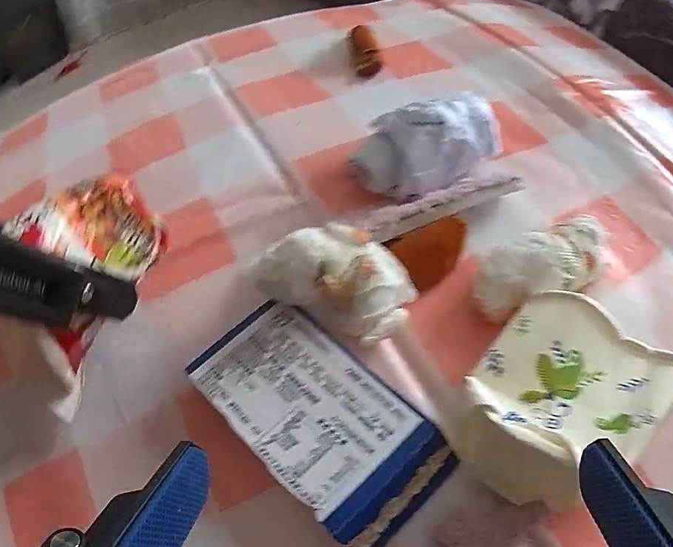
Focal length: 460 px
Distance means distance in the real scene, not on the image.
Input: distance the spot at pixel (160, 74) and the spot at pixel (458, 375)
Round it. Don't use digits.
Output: Thirty-six centimetres
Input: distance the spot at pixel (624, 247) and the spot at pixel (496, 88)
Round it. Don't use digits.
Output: Seventeen centimetres
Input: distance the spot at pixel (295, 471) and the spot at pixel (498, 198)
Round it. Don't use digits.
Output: Nineteen centimetres
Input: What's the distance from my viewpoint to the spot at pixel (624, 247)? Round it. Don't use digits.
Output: Twenty-three centimetres
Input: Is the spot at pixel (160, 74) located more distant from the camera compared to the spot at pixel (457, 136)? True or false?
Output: True
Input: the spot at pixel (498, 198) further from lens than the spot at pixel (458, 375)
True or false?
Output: True
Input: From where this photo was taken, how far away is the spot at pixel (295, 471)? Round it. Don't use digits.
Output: Fifteen centimetres
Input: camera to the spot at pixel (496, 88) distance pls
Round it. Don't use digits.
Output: Thirty-three centimetres
